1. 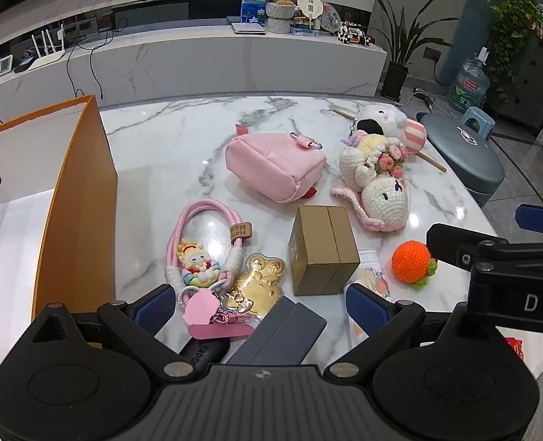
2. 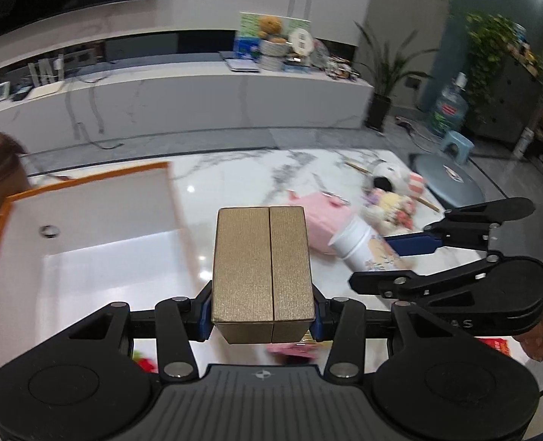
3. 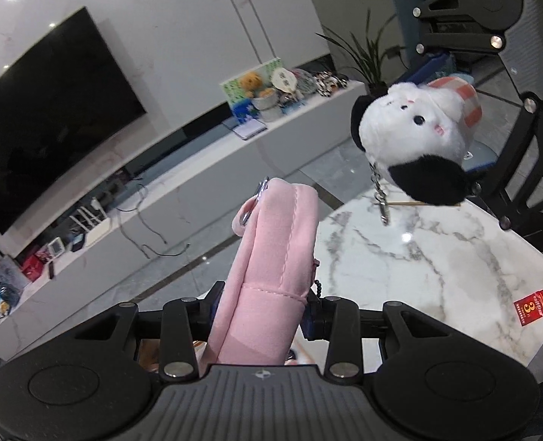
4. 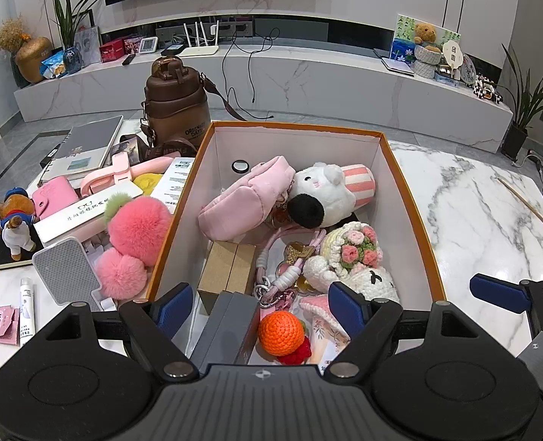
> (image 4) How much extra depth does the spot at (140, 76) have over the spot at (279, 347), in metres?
1.160 m
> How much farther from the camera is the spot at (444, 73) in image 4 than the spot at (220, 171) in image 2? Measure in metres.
0.644 m
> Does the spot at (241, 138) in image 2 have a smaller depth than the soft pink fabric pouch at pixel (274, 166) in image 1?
no
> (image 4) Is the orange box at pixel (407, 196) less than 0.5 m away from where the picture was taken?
yes
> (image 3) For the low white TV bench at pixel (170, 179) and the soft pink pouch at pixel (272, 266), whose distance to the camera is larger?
the low white TV bench
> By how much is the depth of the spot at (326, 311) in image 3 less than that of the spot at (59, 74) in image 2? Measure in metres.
0.890 m
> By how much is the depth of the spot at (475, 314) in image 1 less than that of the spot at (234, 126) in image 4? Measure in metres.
0.172 m
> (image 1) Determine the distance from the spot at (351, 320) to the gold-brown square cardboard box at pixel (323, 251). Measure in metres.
0.074 m
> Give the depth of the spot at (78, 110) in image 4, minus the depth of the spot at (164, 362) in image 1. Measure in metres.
1.475 m
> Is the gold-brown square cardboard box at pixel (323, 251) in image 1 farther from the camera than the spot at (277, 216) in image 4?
no
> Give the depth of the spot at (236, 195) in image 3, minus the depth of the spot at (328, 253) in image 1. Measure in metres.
1.338 m
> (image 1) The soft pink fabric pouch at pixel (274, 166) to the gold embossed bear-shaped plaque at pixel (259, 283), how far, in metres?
0.109 m
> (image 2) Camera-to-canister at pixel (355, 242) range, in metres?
0.202 m
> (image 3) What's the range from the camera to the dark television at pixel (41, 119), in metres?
0.995 m
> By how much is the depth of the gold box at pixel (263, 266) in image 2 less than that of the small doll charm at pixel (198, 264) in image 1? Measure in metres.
0.117 m
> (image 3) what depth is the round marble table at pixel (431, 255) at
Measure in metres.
0.503 m
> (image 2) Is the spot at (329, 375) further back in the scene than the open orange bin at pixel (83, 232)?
no
